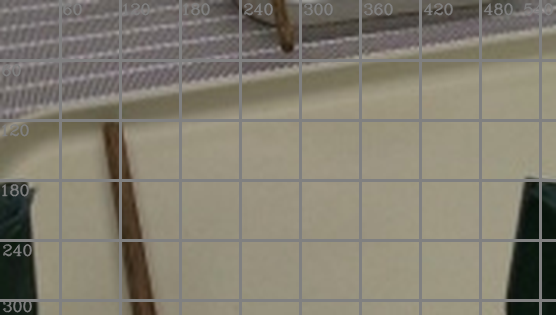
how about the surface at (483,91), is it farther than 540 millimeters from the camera no
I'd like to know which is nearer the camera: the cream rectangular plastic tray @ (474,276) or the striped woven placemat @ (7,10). the cream rectangular plastic tray
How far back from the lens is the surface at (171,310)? 189 millimeters
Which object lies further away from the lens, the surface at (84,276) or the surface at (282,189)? the surface at (282,189)
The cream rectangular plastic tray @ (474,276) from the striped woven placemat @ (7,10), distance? 213 millimeters
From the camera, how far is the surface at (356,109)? 260 millimeters
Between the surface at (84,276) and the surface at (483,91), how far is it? 173 millimeters
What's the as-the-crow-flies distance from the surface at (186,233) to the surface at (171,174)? 25 millimeters
